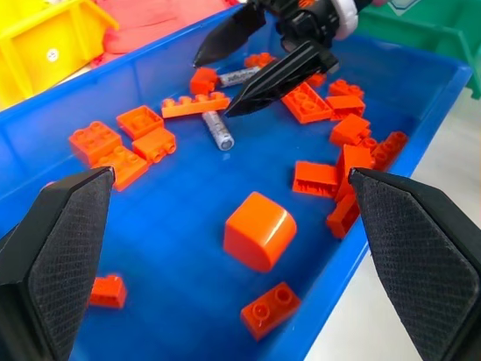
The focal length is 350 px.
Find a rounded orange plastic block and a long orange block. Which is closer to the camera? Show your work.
Rounded orange plastic block: at (259, 231), depth ≈ 19.5 cm
Long orange block: at (314, 179), depth ≈ 24.7 cm
Depths: 19.5 < 24.7
Closer: rounded orange plastic block
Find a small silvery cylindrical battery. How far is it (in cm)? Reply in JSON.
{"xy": [221, 133], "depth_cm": 28.4}
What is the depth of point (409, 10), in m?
0.406
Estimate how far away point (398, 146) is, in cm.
26.8
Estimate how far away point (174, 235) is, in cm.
23.1
